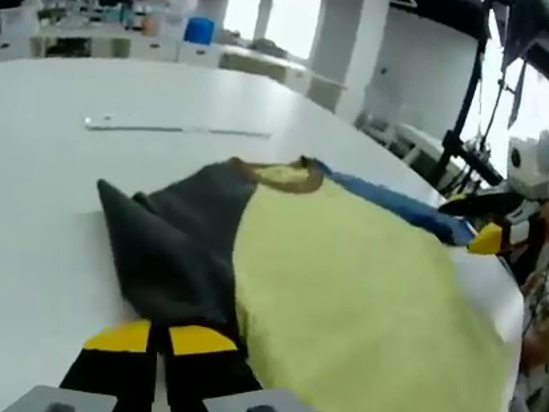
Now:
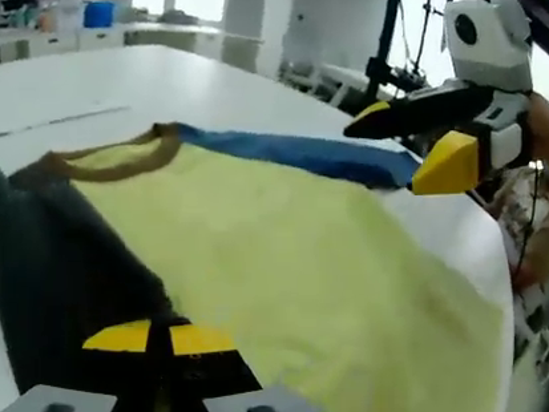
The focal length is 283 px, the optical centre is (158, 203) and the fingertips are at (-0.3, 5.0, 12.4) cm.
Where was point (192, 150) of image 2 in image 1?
[330, 184]
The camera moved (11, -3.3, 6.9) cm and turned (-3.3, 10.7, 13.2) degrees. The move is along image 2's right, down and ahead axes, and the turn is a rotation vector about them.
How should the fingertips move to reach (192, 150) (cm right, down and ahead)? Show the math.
Same point in image 1: (330, 184)
Lens distortion: too large to triangulate
Depth by eye ≈ 26.6 cm
Right of the camera = (x - centre x) × depth / focal length = (192 - 158) × 26.6 / 283 = 3.2 cm
Down from the camera = (y - centre y) × depth / focal length = (150 - 203) × 26.6 / 283 = -5.0 cm
Offset = (right, down, depth) - fingertips = (3.2, -5.0, 26.6) - (-0.3, 5.0, 12.4) = (3.5, -10.0, 14.2) cm
Between the fingers? no
